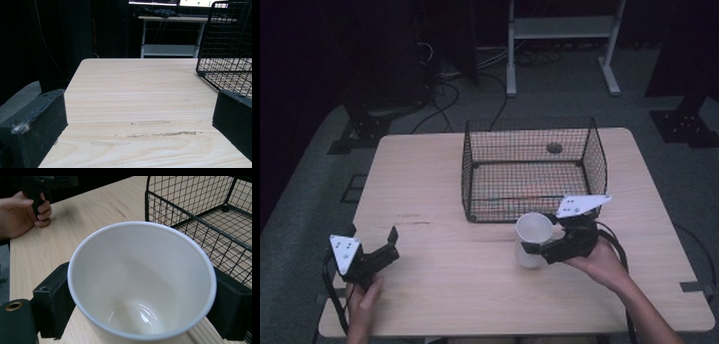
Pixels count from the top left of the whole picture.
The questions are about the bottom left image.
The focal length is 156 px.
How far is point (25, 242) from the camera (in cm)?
35.0
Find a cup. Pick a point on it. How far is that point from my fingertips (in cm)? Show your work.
Where the fingertips would meet: pixel (131, 267), depth ≈ 11.2 cm
Cup: pixel (142, 283), depth ≈ 12.0 cm
Ahead = object depth − fingertip depth = 12.0 − 11.2 = 0.8 cm
Right of the fingertips ≈ 0.9 cm
Down from the fingertips ≈ 1.3 cm
Total distance = √(ahead² + right² + down²) = √(0.8² + 0.9² + 1.3²) = 1.8 cm
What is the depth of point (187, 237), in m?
0.078
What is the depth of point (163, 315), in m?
0.114
